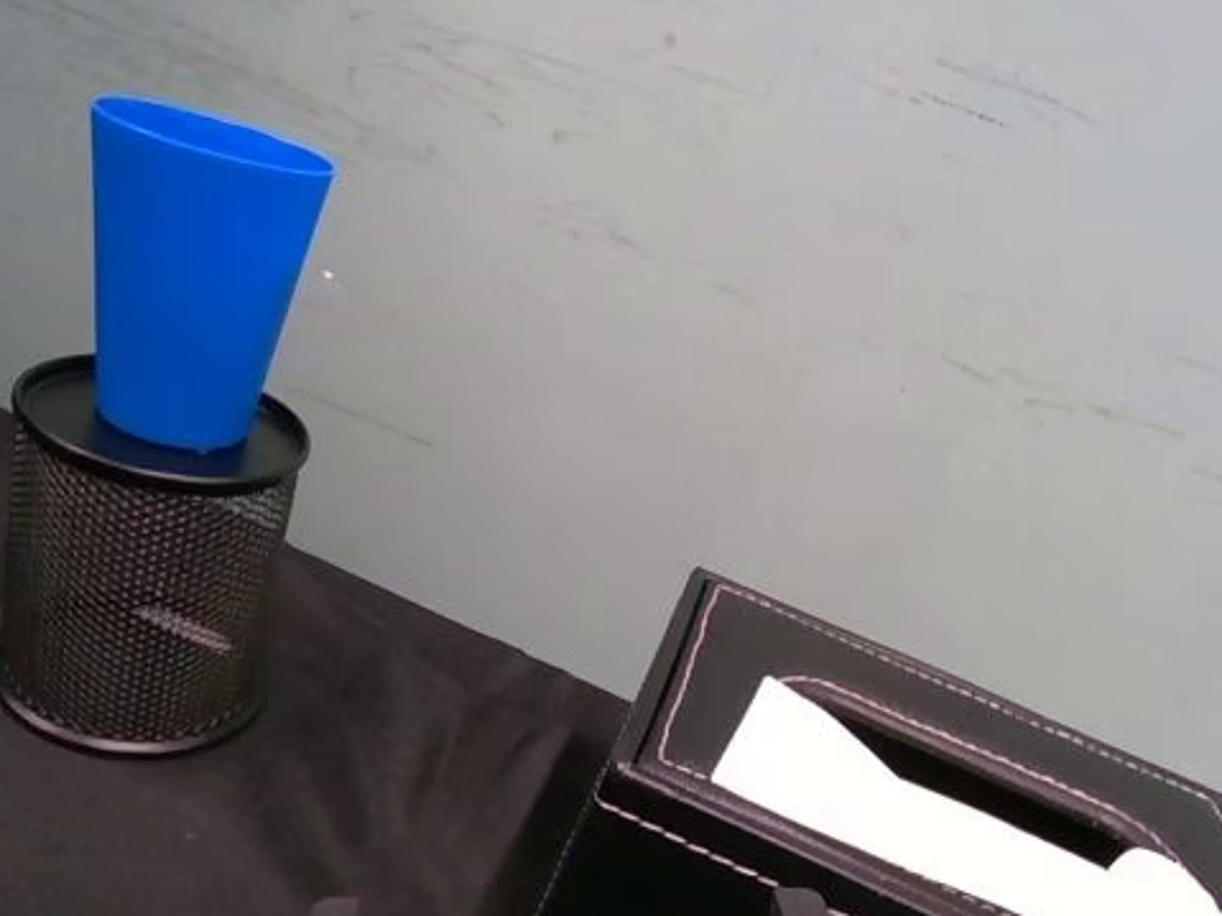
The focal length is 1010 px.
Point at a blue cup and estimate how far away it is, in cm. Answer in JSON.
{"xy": [205, 200], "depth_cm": 24.2}
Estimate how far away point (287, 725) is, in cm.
34.1
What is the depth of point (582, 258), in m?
0.65
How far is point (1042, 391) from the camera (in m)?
0.60
